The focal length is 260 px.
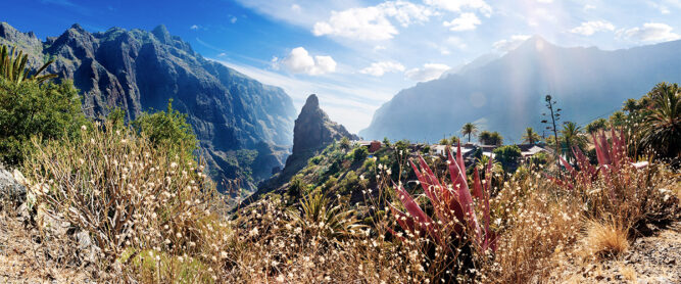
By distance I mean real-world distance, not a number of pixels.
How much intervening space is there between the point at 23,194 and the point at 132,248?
17.2 feet

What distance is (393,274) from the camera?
2.63 m

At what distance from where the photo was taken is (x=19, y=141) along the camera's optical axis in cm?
1356

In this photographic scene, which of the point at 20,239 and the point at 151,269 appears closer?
the point at 151,269

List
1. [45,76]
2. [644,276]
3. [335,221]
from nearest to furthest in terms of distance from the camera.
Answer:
[644,276], [335,221], [45,76]

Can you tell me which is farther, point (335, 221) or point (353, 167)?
point (353, 167)

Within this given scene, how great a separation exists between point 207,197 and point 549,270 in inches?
176

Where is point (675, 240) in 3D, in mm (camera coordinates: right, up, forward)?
(3862, -1136, 2973)

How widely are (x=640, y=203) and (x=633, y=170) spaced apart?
4.99 ft

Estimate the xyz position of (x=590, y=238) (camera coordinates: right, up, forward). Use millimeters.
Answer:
(3127, -1206, 3223)

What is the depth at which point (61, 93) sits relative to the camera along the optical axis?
18.1m

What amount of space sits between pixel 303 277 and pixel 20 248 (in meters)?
5.13

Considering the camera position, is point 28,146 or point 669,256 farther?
point 28,146

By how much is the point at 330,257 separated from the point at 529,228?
7.17ft

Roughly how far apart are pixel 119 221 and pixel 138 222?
1081 mm

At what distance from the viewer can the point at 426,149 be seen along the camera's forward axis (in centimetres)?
5094

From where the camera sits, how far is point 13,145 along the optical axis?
509 inches

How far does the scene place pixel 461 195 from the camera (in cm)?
301

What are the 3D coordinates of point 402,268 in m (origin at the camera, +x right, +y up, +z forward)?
(0.66, -1.33, 2.72)

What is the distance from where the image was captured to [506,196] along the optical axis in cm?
362

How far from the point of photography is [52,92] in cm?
1576

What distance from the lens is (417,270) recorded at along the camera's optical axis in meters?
2.33

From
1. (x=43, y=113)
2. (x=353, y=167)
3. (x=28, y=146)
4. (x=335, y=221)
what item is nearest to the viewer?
(x=335, y=221)
